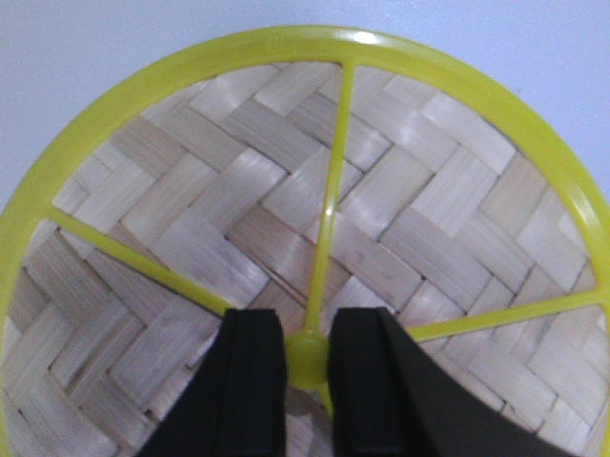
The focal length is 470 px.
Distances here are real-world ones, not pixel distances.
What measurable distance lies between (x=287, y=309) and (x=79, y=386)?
0.204 ft

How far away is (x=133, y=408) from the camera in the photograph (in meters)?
0.128

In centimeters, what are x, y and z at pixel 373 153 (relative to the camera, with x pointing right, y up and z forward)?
(2.2, 2.0, 14.8)

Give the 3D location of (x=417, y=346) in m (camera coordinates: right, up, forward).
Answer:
(0.023, -0.026, 0.094)

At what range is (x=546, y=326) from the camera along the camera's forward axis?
142mm

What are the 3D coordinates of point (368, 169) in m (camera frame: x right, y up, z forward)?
(0.021, 0.015, 0.146)

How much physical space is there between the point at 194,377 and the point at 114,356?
57 millimetres

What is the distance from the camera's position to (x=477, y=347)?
0.136 metres

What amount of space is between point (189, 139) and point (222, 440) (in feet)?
0.332

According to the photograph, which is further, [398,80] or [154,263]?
[398,80]

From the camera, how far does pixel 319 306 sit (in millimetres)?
132

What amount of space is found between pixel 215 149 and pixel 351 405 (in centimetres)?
9.1

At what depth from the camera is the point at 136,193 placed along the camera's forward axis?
0.147m

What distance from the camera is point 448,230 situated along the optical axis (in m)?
0.144

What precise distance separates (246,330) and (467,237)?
3.08 inches

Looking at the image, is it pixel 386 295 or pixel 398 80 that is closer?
pixel 386 295

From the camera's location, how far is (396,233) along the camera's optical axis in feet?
0.463

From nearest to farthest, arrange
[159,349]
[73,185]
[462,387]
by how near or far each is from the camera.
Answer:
[462,387] < [159,349] < [73,185]

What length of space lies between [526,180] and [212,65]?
11.1 centimetres

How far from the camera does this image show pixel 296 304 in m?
0.131

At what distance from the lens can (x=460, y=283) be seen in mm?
140

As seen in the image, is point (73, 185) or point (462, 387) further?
point (73, 185)

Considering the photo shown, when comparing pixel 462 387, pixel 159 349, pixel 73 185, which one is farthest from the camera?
pixel 73 185
